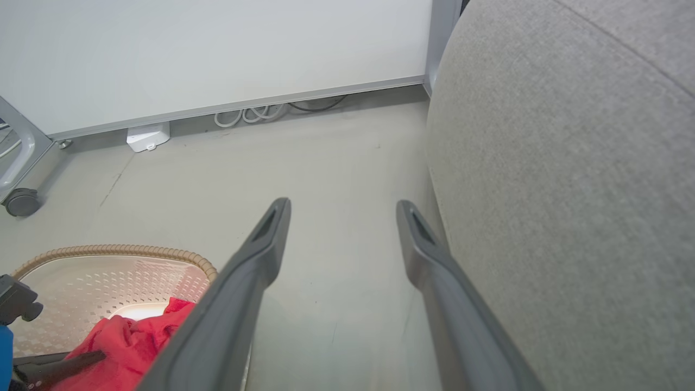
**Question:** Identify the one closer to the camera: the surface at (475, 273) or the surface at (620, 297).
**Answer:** surface at (620, 297)

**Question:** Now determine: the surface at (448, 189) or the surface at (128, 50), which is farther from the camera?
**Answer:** surface at (128, 50)

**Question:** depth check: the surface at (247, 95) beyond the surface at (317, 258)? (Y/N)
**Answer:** Y

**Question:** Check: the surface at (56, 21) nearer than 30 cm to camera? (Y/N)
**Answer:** N

